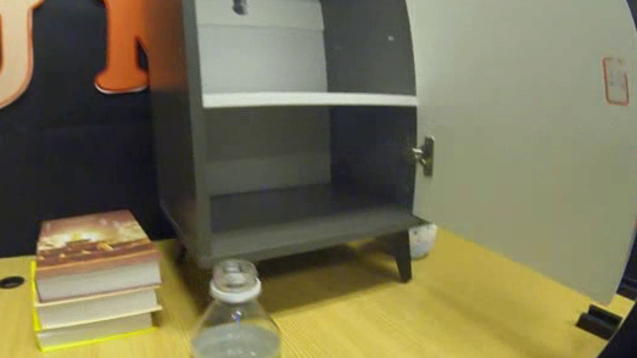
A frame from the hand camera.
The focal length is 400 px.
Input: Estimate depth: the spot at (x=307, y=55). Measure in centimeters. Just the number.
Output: 79.9
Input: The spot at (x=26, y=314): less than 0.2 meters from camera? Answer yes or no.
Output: no
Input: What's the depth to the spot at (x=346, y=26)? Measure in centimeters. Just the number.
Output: 72.3
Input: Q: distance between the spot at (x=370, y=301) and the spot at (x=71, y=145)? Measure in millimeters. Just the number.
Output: 688
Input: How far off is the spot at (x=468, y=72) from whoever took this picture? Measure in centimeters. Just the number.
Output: 47.6
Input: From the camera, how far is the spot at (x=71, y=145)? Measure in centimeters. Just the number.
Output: 70.6
